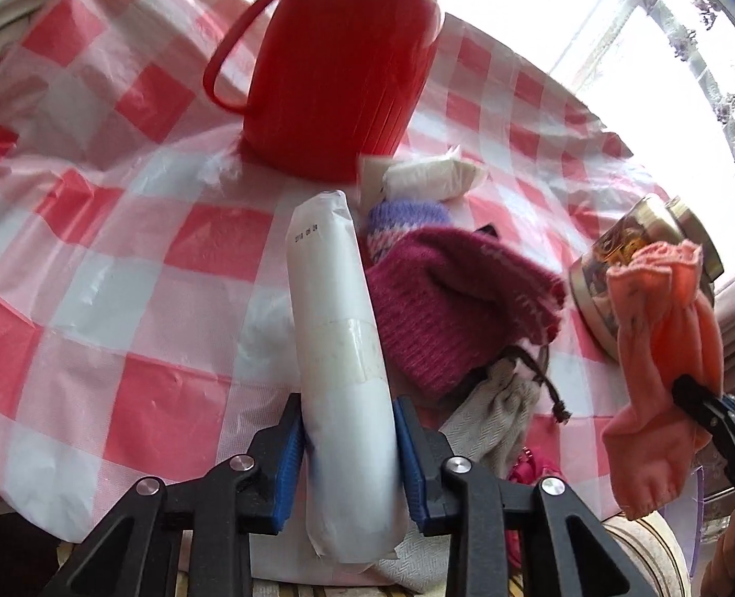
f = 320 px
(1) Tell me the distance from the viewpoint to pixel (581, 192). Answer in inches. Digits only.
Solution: 16.7
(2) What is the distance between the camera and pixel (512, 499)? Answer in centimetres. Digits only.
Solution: 6.6
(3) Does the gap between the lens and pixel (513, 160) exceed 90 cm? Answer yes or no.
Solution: no
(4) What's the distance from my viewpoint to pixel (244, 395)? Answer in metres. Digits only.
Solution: 0.138
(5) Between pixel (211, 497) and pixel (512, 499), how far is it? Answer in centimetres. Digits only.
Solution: 7.5
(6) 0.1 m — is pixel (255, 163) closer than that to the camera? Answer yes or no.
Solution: no
